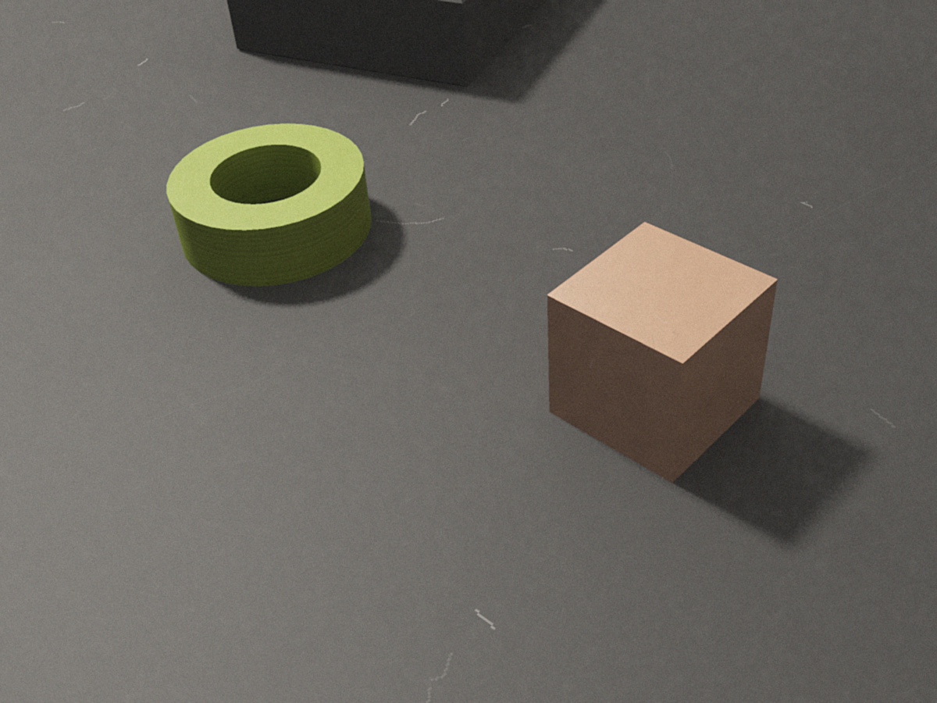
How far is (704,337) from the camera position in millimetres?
229

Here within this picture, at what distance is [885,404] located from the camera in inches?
10.26

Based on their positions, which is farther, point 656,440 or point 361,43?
point 361,43

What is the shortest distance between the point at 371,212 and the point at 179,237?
5.6 centimetres

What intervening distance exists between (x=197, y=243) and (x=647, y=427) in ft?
0.458

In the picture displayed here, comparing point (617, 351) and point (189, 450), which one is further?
point (189, 450)

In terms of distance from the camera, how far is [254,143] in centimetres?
33.2

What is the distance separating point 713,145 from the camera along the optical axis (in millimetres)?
351

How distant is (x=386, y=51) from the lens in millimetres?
394

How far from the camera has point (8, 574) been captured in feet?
0.781

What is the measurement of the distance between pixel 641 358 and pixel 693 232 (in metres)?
0.097

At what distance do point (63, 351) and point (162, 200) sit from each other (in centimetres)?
7.2

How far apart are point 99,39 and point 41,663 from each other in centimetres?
29.2

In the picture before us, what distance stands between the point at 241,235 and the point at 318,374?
0.155ft

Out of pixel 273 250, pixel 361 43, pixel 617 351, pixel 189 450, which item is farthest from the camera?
pixel 361 43

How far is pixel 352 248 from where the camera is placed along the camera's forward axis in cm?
31.8

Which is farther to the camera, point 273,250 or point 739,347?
point 273,250

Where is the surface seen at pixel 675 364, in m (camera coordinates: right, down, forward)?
(0.042, 0.003, 0.225)

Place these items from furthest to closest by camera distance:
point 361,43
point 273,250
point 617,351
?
point 361,43 > point 273,250 > point 617,351

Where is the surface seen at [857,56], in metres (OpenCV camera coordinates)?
(0.136, -0.103, 0.390)

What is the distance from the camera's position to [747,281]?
0.793 feet

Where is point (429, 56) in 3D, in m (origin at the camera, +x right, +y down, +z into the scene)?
(-0.014, -0.103, 0.388)

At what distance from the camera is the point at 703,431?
24.7 cm
